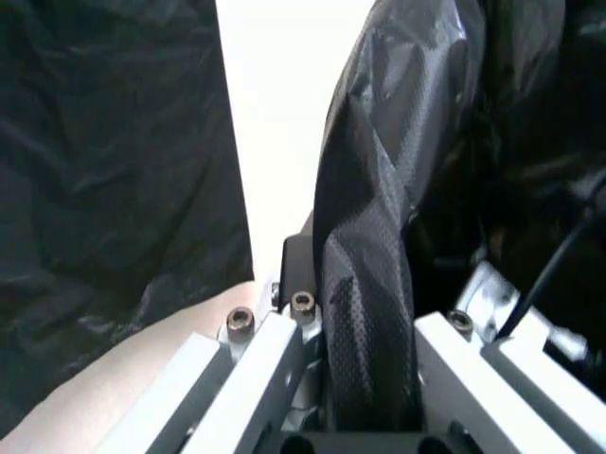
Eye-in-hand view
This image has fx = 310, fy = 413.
* **excess range of point [111, 39] relative to point [367, 408]:** 18 cm
* **point [355, 249] depth (from camera):** 9 cm
* **point [129, 178] range from camera:** 30 cm
* **point [276, 395] distance from viewpoint:** 7 cm
* **point [142, 146] camera distance:** 30 cm
* **point [162, 416] depth:** 6 cm
* **dist point [129, 178] to point [355, 249]:** 28 cm
